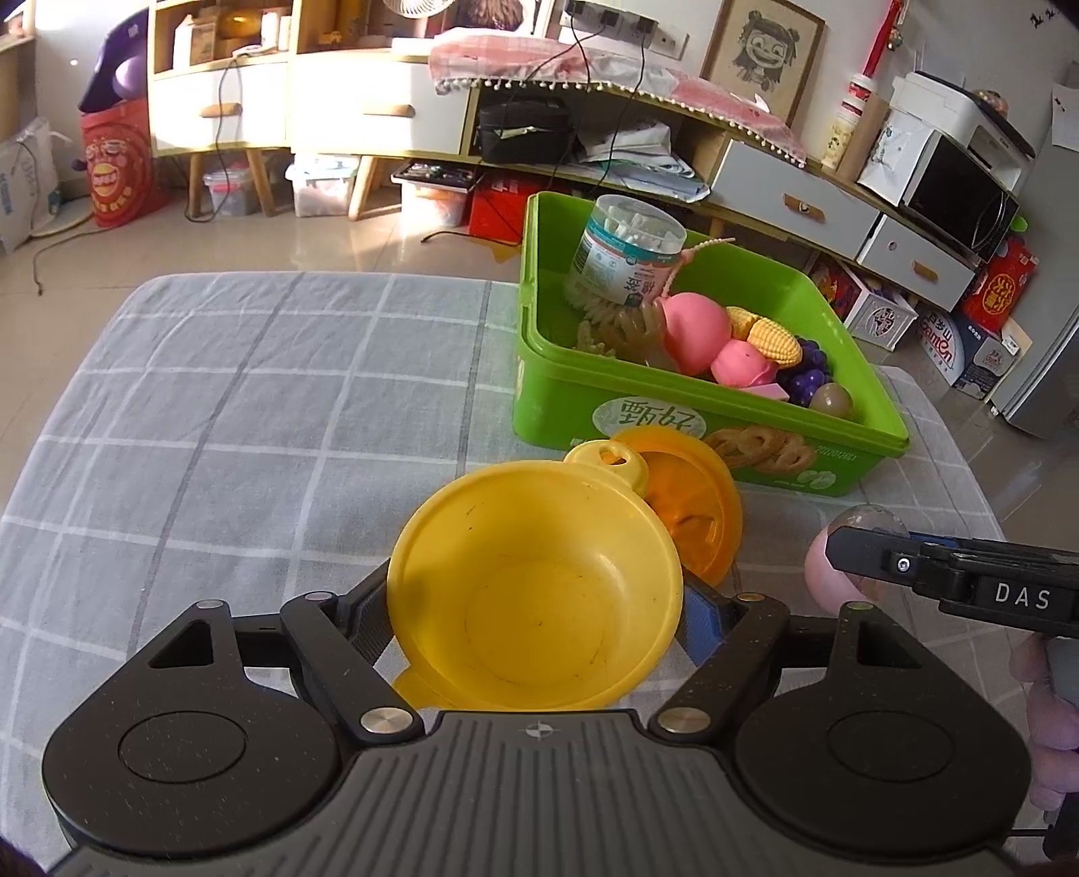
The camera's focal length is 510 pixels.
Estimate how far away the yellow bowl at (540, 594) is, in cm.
12.9
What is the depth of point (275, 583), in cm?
19.0
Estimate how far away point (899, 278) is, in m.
1.100
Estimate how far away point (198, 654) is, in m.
0.074
